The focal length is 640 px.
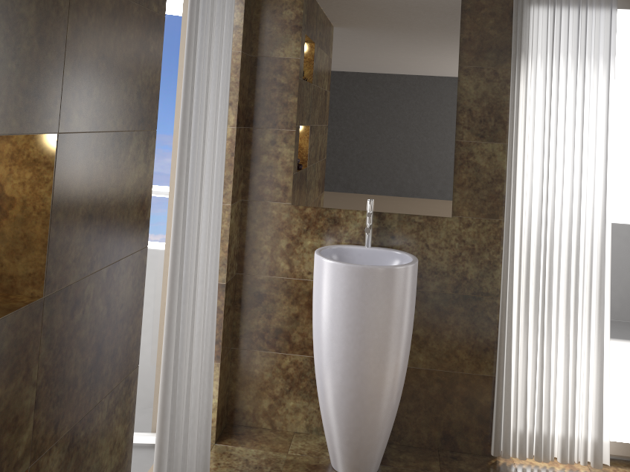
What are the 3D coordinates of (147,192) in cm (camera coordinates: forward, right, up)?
(198, -51, 13)

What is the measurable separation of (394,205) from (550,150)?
2.52 ft

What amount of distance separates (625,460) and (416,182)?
1592 mm

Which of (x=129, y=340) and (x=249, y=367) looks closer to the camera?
(x=129, y=340)

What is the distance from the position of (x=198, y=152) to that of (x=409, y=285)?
3.61 ft

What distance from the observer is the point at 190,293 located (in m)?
2.37

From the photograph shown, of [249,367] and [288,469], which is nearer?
[288,469]

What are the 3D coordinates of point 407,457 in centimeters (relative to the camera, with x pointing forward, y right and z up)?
(322, 41, -96)

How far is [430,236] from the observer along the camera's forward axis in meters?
3.14

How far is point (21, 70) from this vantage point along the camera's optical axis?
123 centimetres

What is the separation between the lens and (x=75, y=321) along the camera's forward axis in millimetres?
1643

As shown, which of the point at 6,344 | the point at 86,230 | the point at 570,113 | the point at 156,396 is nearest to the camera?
the point at 6,344

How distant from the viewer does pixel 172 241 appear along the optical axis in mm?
2182

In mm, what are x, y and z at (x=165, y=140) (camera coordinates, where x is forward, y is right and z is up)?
(2963, -693, 436)

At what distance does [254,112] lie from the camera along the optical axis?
10.3ft

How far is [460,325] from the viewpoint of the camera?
3.19 metres

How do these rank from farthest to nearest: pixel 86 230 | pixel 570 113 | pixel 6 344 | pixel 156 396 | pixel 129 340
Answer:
pixel 156 396 > pixel 570 113 > pixel 129 340 > pixel 86 230 > pixel 6 344

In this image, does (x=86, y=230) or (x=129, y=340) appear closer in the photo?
(x=86, y=230)

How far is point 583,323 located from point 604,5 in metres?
1.47

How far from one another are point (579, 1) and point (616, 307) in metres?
3.47

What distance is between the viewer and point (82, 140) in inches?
60.0

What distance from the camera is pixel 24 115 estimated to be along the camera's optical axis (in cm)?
127

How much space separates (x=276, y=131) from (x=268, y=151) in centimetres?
10
